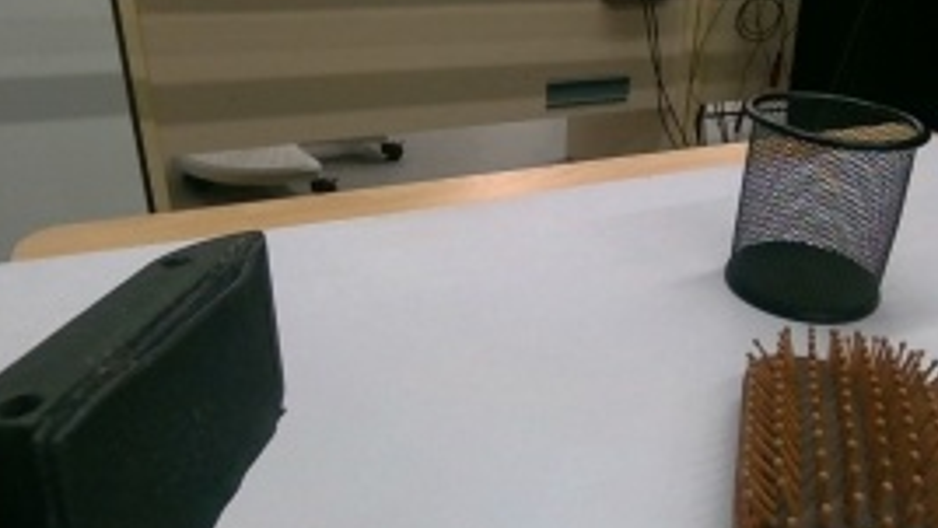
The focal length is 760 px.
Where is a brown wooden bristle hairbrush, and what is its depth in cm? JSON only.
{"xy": [869, 508], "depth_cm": 23.5}
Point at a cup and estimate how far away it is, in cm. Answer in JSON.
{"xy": [834, 145], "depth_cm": 34.8}
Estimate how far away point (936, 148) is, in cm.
66.9
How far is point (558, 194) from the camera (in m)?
0.529
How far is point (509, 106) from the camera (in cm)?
167.2
